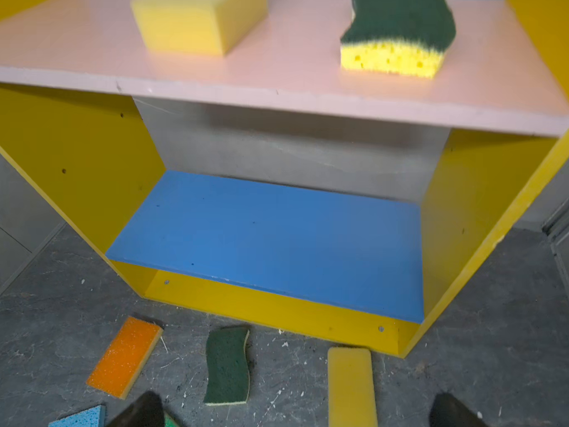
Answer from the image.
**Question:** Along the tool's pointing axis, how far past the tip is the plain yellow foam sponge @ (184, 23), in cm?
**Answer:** 17.0

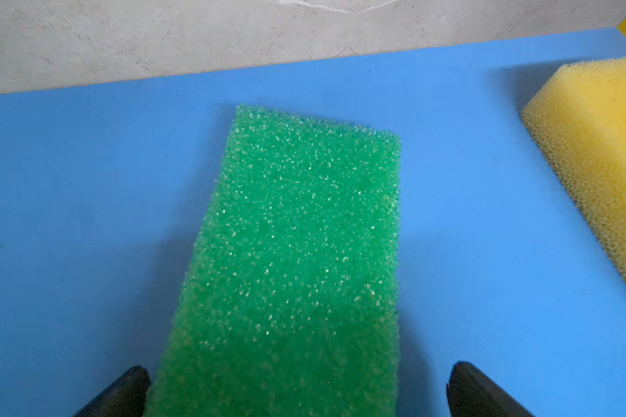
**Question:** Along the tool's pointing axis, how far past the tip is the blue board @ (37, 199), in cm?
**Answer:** 4.6

